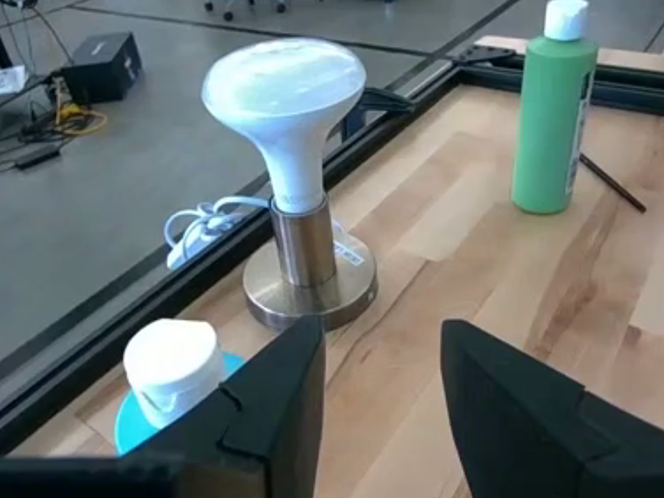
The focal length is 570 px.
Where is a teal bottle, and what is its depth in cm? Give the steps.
Pixel: (562, 51)
Opposite edges: (521, 99), (585, 111)
Span in pixels = sqrt((585 - 521)^2 + (111 - 99)^2) = 65 px
True span: about 4.6 cm
Distance = focal length * true span / span in pixels = 570 * 4.6 / 65 = 40.3 cm
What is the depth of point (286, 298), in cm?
39.3
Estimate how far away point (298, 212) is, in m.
0.367
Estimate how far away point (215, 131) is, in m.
2.549
